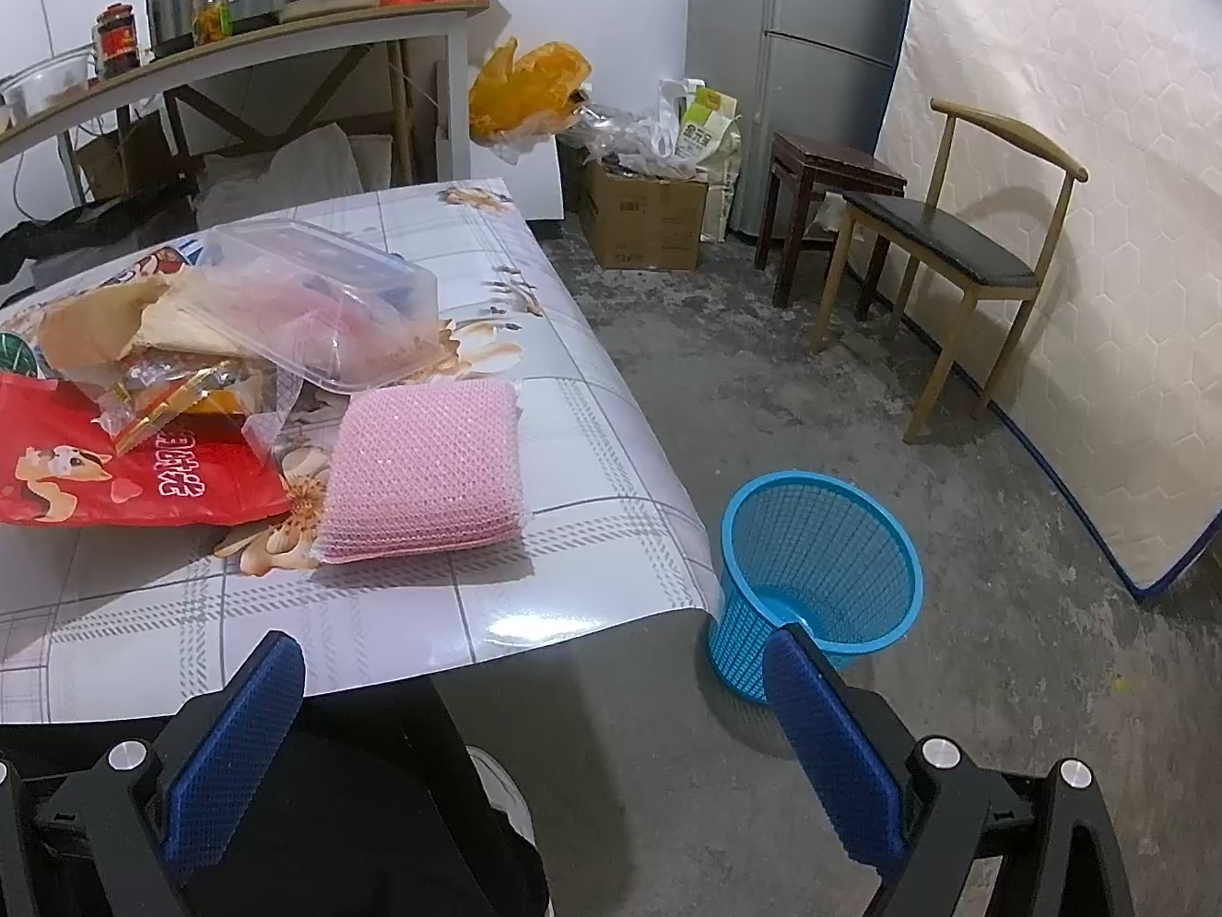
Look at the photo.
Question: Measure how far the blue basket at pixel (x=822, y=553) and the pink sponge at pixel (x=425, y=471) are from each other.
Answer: 601 mm

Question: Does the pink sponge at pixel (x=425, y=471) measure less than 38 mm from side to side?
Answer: No

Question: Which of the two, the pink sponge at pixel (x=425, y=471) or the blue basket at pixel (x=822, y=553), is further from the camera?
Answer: The blue basket

